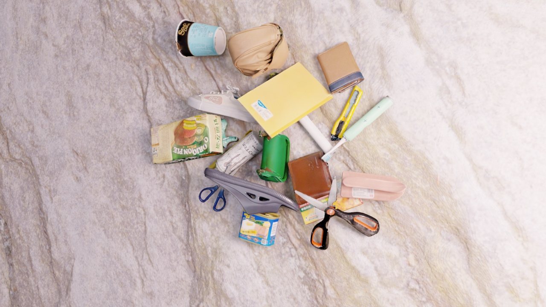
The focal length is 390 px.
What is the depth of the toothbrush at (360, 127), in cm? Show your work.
Edges: (321, 159), (391, 98)
Actual size across the view ≈ 22.7 cm
Size in the image = √((391 - 321)² + (159 - 98)²) = 93 px
Depth = focal length × actual size / size in the image = 390 × 22.7 / 93 = 95.2 cm
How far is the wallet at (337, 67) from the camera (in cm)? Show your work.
Edges: (330, 48), (349, 88)
Actual size across the view ≈ 11.4 cm
Size in the image = √((349 - 330)² + (88 - 48)²) = 44 px
Depth = focal length × actual size / size in the image = 390 × 11.4 / 44 = 101.0 cm
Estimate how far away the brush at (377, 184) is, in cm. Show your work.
Edges: (341, 183), (405, 189)
Actual size across the view ≈ 14.9 cm
Size in the image = √((405 - 341)² + (189 - 183)²) = 64 px
Depth = focal length × actual size / size in the image = 390 × 14.9 / 64 = 90.8 cm
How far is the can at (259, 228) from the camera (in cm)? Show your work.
Edges: (240, 224), (276, 230)
Actual size across the view ≈ 9.8 cm
Size in the image = √((276 - 240)² + (230 - 224)²) = 36 px
Depth = focal length × actual size / size in the image = 390 × 9.8 / 36 = 106.2 cm
